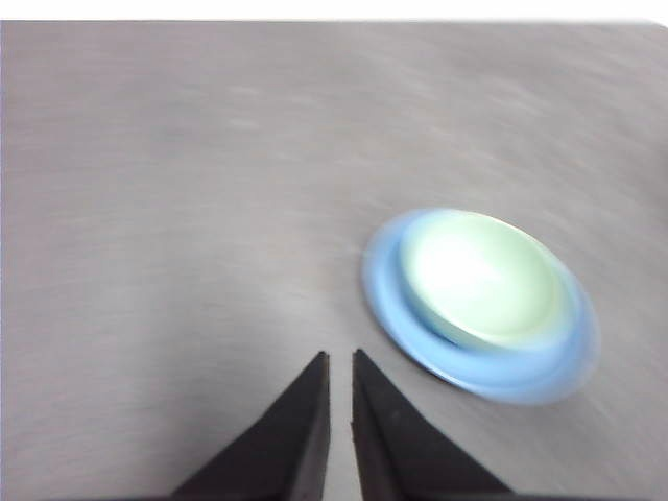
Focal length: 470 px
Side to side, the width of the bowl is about 15 cm.
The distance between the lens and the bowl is 45 cm.
